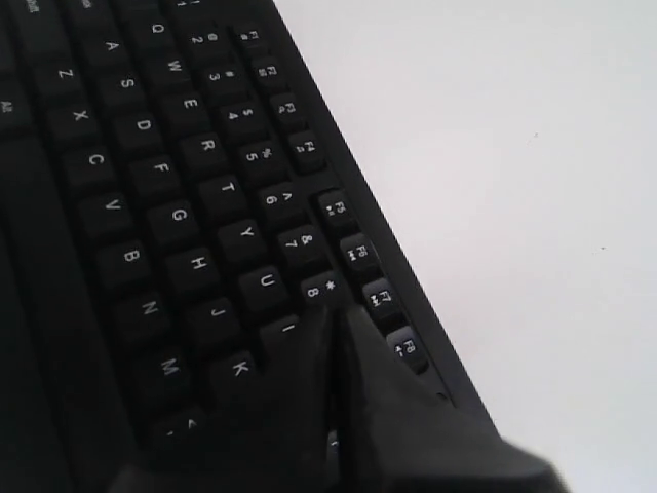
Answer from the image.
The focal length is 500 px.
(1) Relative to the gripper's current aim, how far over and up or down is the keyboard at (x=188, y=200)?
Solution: 5.1 cm left / 1.8 cm up
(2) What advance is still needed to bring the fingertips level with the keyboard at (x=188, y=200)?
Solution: about 7.4 cm
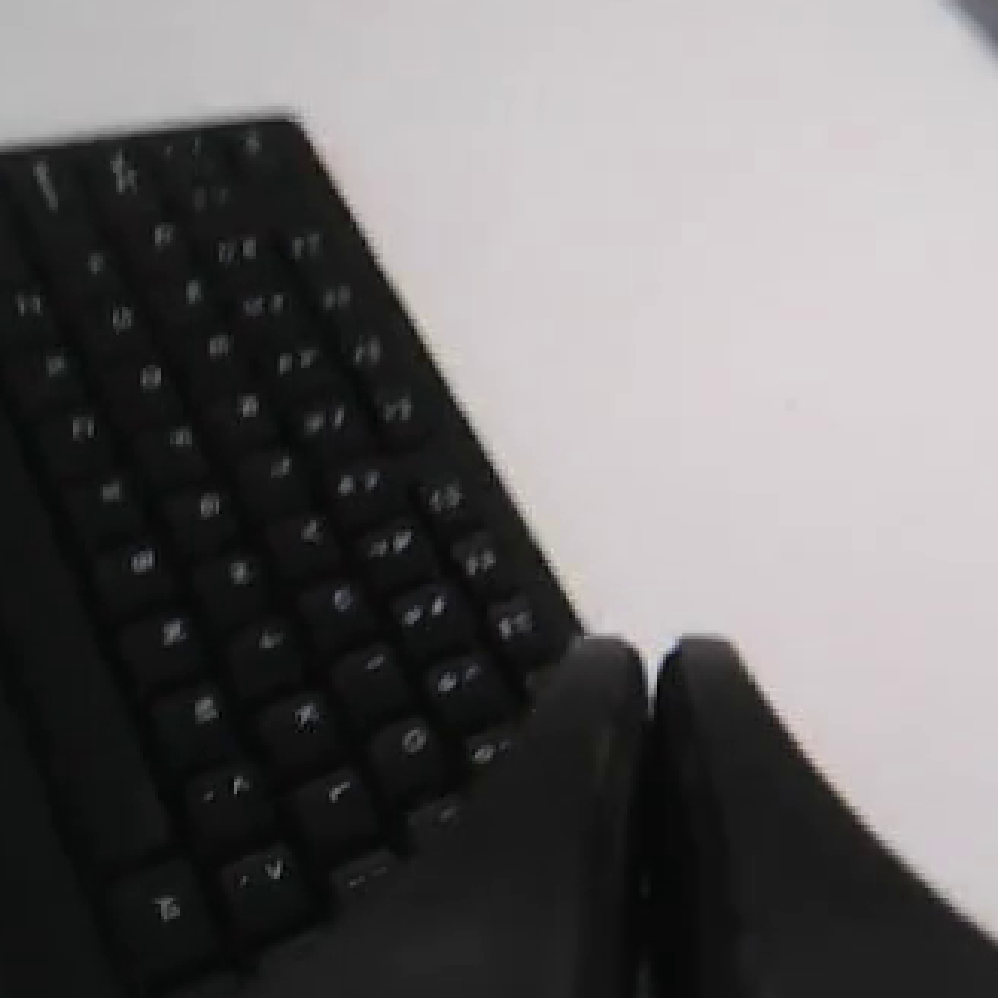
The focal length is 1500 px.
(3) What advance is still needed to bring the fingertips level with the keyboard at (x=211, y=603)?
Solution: about 20.0 cm
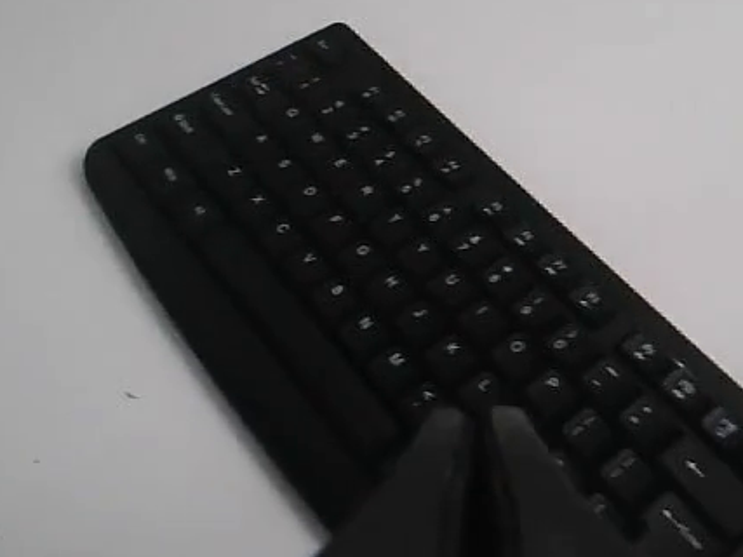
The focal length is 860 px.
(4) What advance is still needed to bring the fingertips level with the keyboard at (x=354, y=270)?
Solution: about 21.4 cm
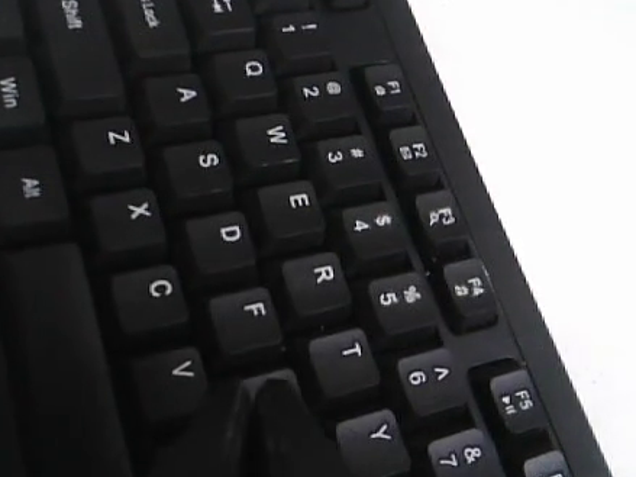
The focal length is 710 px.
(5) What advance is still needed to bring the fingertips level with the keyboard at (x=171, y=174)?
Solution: about 6.2 cm
